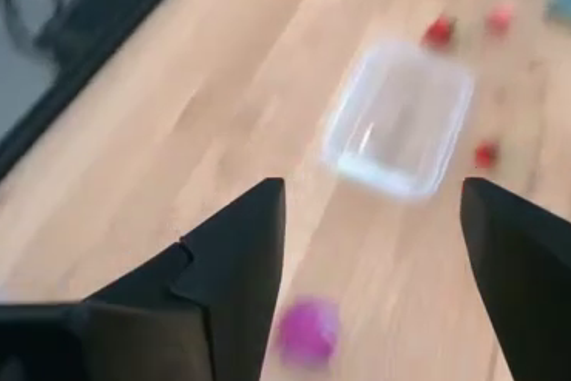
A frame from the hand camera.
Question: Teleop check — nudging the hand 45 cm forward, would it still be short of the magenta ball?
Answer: no

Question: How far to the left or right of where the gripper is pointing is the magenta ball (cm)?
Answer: left 3.0 cm

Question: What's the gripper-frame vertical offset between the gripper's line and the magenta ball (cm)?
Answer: down 23.5 cm

